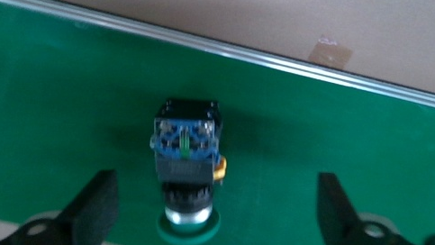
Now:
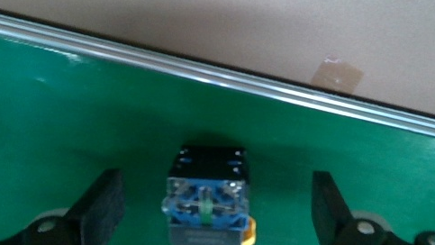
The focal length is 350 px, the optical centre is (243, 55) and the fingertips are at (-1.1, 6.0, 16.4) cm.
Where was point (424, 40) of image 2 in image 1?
[405, 24]
